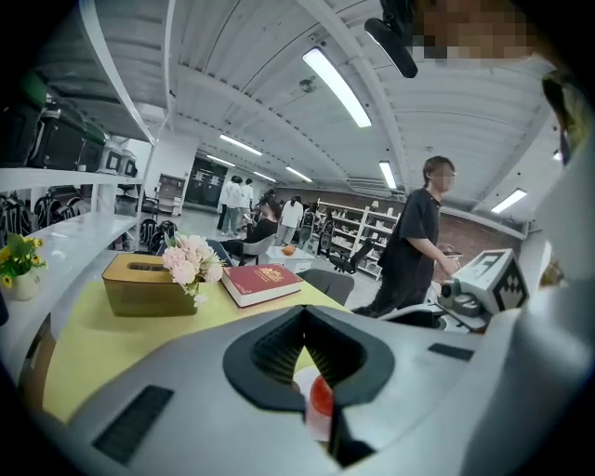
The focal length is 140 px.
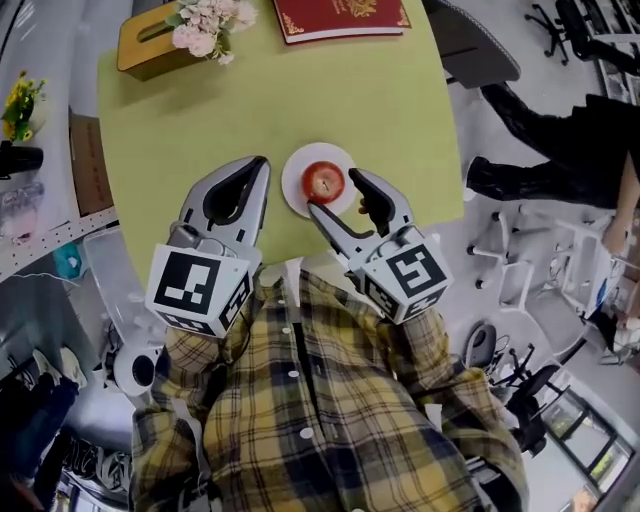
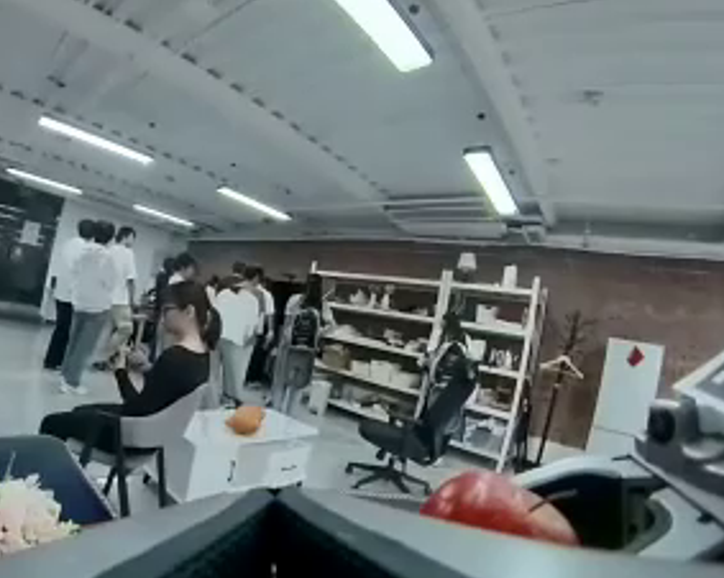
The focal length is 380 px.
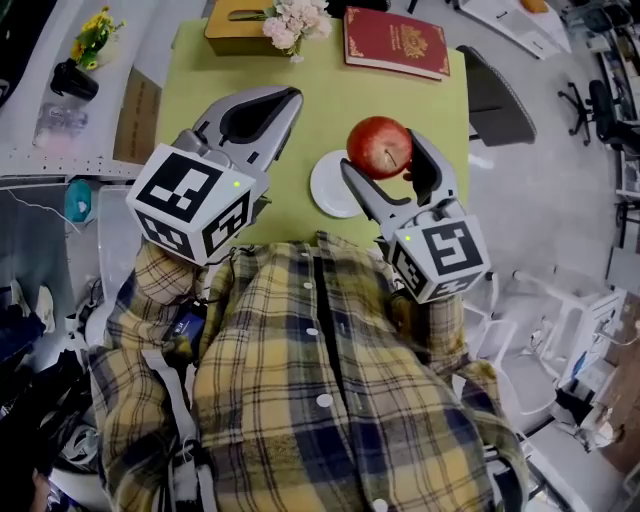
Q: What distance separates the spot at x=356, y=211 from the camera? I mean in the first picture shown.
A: 4.39 m.
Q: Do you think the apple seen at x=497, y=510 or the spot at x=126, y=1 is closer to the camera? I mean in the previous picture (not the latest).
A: The apple seen at x=497, y=510.
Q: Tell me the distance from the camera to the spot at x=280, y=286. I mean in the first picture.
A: 0.46 m.
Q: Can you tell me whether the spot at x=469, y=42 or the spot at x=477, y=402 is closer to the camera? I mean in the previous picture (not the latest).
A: The spot at x=469, y=42.
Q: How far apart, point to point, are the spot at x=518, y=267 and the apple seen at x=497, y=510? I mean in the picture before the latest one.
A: 4.74 m.
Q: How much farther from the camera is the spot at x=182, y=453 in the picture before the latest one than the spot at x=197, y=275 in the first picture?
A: 1.40 m.
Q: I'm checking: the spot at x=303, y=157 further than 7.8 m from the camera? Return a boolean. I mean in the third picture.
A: False
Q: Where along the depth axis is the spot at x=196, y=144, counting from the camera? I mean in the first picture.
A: 3.65 m.
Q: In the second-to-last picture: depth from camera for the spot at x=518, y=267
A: 4.54 m.
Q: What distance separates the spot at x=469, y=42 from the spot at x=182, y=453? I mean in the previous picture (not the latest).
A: 2.55 m.
